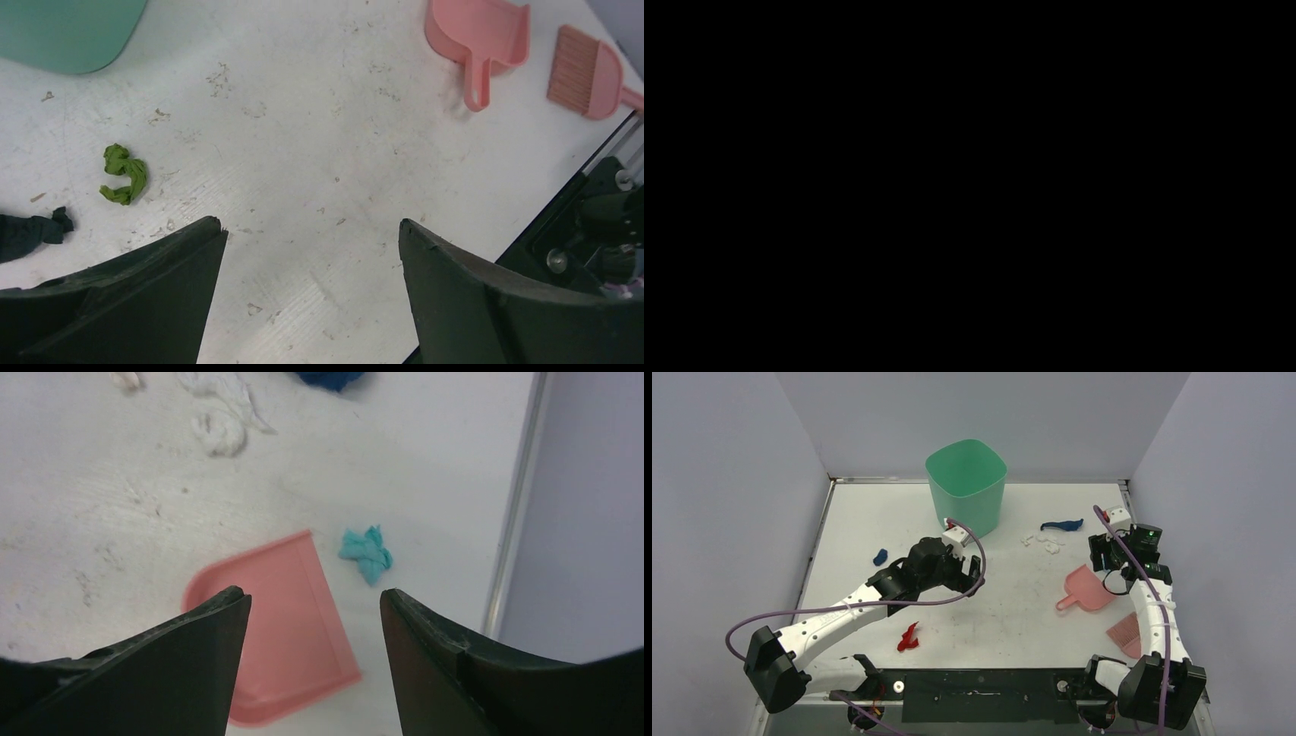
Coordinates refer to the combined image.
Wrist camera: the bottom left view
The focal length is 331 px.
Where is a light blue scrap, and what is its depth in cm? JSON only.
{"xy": [365, 553], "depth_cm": 29.9}
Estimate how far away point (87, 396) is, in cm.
28.2
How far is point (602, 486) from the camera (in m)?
0.303
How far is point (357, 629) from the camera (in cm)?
31.0
